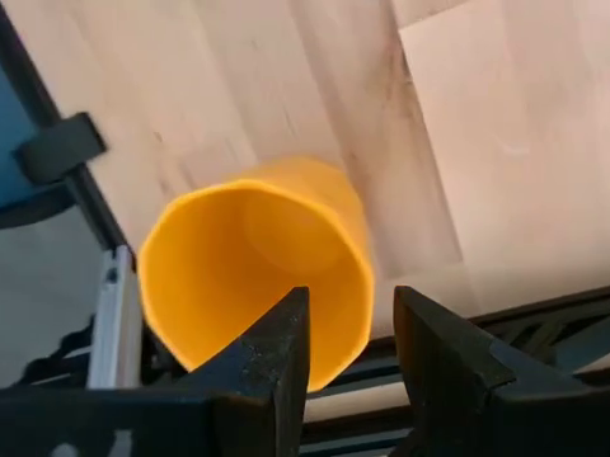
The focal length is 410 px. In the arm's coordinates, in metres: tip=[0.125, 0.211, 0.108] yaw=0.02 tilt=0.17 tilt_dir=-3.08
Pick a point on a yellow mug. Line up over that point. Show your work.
Yellow mug: pixel (262, 234)
Where the gripper would land: (375, 185)
Gap right in the image ≈ -0.062 m
Gap up in the image ≈ -0.029 m
Image right, in the arm's axes = (cos(yaw), sin(yaw)) = (cos(0.02), sin(0.02)) = (1.000, 0.020)
Image up, in the arm's axes = (-sin(yaw), cos(yaw)) = (-0.020, 1.000)
Move = gap right × image right + gap up × image up = -0.062 × (1.000, 0.020) + (-0.029) × (-0.020, 1.000) = (-0.061, -0.030) m
Goal = tip + move = (0.125, 0.211) + (-0.061, -0.030) = (0.064, 0.181) m
Length of the move = √((-0.061)² + (-0.030)²) = 0.068 m
Already lined up (within 0.02 m)? 0.068 ≥ 0.02, so no
